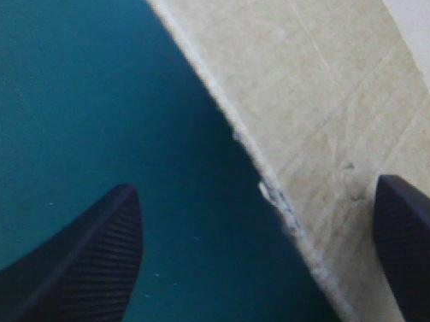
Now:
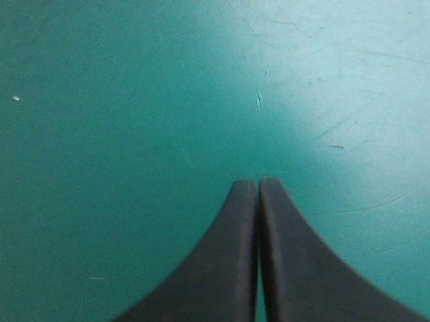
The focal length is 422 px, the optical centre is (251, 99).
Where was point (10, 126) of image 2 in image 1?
out of view
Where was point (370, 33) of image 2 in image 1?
out of view
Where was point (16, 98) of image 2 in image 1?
out of view
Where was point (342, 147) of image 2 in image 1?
out of view
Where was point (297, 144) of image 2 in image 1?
out of view
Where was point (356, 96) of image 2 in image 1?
out of view
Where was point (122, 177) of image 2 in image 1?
out of view
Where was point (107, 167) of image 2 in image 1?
out of view
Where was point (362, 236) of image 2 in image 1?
out of view
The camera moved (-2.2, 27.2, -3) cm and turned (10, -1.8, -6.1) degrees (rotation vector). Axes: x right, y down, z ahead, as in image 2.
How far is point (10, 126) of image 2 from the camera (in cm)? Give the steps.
In image 1: out of view, so can't triangulate
Depth by eye ≈ 24.3 cm
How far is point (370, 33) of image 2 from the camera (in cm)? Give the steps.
In image 1: out of view, so can't triangulate
Depth by eye ≈ 23.0 cm
